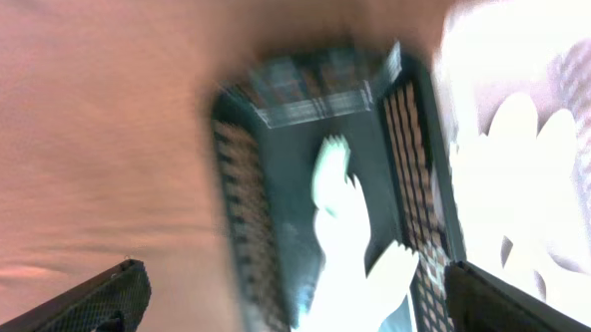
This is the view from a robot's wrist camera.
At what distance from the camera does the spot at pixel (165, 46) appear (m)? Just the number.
0.274
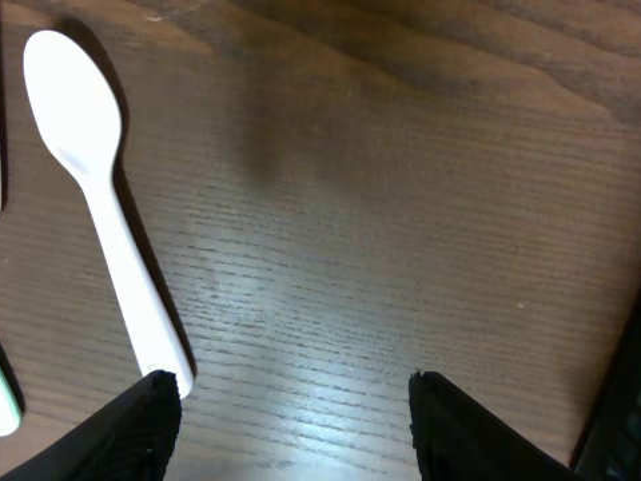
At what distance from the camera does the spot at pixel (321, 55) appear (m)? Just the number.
0.169
